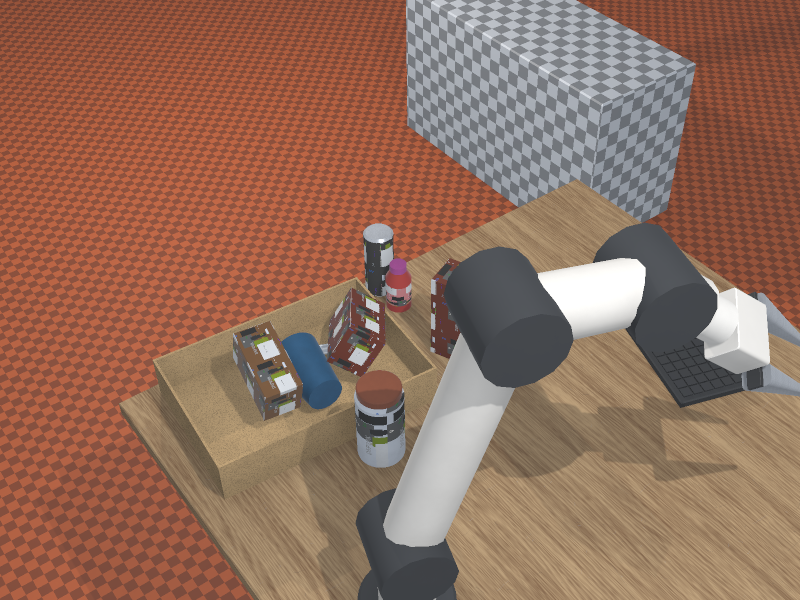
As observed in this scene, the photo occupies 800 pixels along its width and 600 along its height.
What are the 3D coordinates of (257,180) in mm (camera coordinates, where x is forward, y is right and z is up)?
(3269, -448, 376)

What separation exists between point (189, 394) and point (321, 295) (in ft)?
0.917

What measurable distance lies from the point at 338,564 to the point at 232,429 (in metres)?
0.308

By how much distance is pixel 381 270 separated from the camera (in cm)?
184.9

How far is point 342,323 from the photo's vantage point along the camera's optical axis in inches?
66.89

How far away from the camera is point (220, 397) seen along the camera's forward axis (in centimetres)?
171.6

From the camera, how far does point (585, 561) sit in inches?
58.22

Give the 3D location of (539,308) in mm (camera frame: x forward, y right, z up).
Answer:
(1035, 139, -8)

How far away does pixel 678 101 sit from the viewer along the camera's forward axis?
2837 mm

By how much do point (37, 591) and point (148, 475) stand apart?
0.354 m

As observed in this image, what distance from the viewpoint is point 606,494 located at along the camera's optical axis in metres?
1.564

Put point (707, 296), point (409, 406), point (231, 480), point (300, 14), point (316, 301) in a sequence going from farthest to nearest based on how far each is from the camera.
1. point (300, 14)
2. point (316, 301)
3. point (409, 406)
4. point (231, 480)
5. point (707, 296)

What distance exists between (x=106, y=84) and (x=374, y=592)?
2771mm

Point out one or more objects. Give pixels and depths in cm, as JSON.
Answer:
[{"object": "bottle", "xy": [398, 286], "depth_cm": 182.2}, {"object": "can", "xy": [377, 257], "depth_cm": 182.8}]

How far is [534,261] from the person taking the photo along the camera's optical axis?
1.963 m

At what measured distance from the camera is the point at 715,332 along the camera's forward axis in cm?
122.2

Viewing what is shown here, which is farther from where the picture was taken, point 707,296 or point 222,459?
point 222,459

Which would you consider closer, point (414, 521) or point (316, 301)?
point (414, 521)
